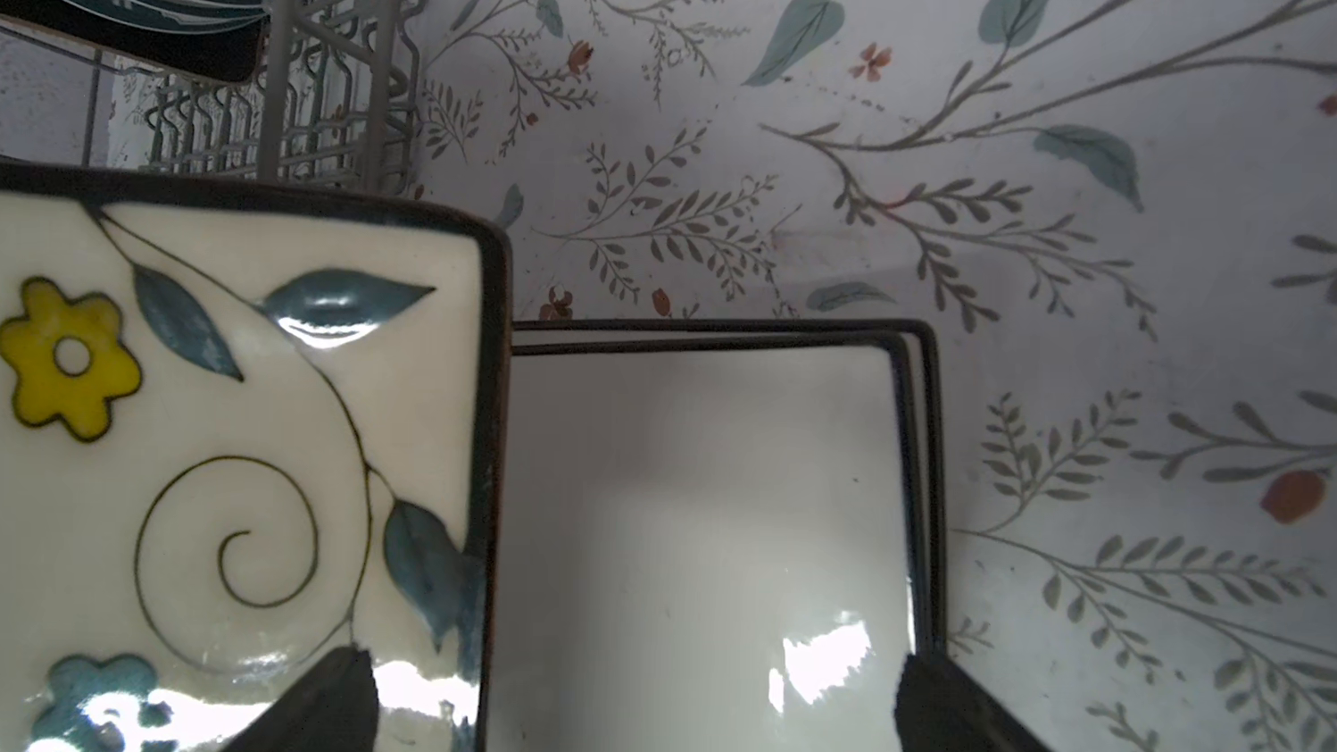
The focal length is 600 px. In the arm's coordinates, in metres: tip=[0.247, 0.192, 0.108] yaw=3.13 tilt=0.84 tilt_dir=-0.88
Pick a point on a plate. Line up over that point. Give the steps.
Plate: at (147, 399)
Spot straight below the gripper: (780, 597)
Error right in the image ≈ -0.103 m
Error up in the image ≈ 0.044 m
Image right, in the arm's axes = (cos(yaw), sin(yaw)) = (cos(3.13), sin(3.13)) = (-1.000, 0.012)
Image up, in the arm's axes = (-sin(yaw), cos(yaw)) = (-0.012, -1.000)
Move = error right × image right + error up × image up = -0.103 × (-1.000, 0.012) + 0.044 × (-0.012, -1.000) = (0.102, -0.045) m
New position = tip + move = (0.247, 0.192) + (0.102, -0.045) = (0.349, 0.147) m
Length of the move = √(0.102² + (-0.045)²) = 0.111 m
Lined up before the move (within 0.02 m)? 0.111 ≥ 0.02, so no
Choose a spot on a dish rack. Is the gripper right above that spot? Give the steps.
Dish rack: at (319, 124)
Spot straight below the gripper: (780, 597)
Error right in the image ≈ -0.263 m
Error up in the image ≈ 0.195 m
Image right, in the arm's axes = (cos(yaw), sin(yaw)) = (cos(3.13), sin(3.13)) = (-1.000, 0.012)
Image up, in the arm's axes = (-sin(yaw), cos(yaw)) = (-0.012, -1.000)
Move = error right × image right + error up × image up = -0.263 × (-1.000, 0.012) + 0.195 × (-0.012, -1.000) = (0.261, -0.198) m
New position = tip + move = (0.247, 0.192) + (0.261, -0.198) = (0.508, -0.006) m
Length of the move = √(0.261² + (-0.198)²) = 0.328 m
Lined up (within 0.02 m)? 0.328 ≥ 0.02, so no
